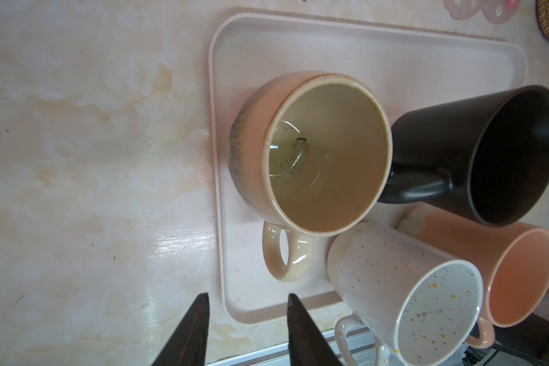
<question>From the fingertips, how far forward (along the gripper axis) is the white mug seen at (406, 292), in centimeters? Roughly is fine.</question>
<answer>about 4cm</answer>
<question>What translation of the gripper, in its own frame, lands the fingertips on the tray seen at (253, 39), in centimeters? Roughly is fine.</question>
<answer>right 1cm, then up 11cm, then forward 15cm</answer>
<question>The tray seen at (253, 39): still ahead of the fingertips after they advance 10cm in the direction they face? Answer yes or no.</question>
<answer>yes</answer>
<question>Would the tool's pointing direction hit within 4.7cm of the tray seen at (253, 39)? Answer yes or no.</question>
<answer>no</answer>
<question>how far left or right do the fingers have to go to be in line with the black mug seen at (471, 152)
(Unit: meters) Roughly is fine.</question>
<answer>right 0.14m</answer>
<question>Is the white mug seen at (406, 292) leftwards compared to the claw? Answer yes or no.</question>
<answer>no</answer>
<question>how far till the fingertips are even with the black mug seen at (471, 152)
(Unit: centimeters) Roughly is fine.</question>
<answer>about 6cm</answer>
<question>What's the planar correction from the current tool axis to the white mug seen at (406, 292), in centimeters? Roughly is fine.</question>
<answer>right 12cm, then down 5cm</answer>
